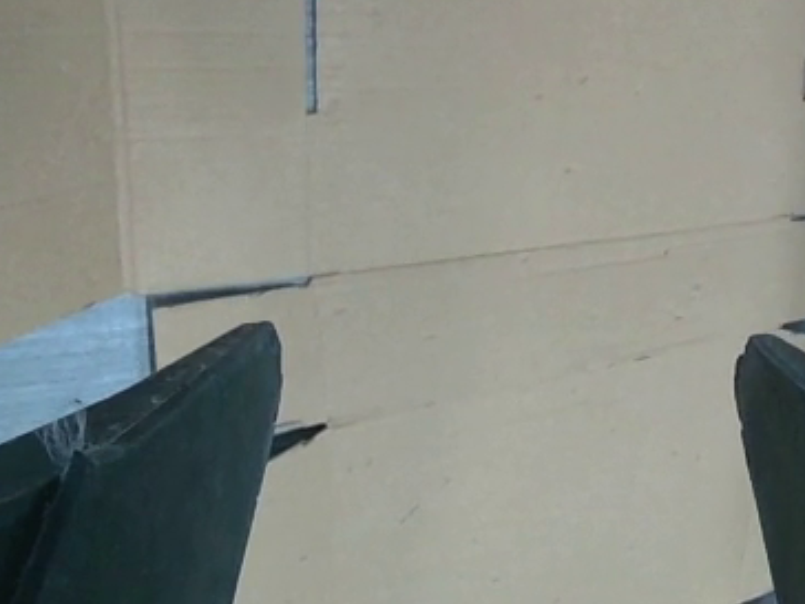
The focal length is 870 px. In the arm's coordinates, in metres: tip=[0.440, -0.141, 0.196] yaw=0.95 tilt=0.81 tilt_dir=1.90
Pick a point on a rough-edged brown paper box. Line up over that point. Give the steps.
Rough-edged brown paper box: pixel (419, 9)
Where the gripper would land: (230, 168)
Error right in the image ≈ 0.072 m
Error up in the image ≈ 0.054 m
Image right, in the arm's axes = (cos(yaw), sin(yaw)) = (cos(0.95), sin(0.95)) = (0.582, 0.813)
Image up, in the arm's axes = (-sin(yaw), cos(yaw)) = (-0.813, 0.582)
Move = error right × image right + error up × image up = 0.072 × (0.582, 0.813) + 0.054 × (-0.813, 0.582) = (-0.002, 0.090) m
Target = tip + move = (0.440, -0.141) + (-0.002, 0.090) = (0.438, -0.051) m
Distance to move = √((-0.002)² + 0.090²) = 0.090 m
Lined up already (within 0.02 m)? 0.090 ≥ 0.02, so no
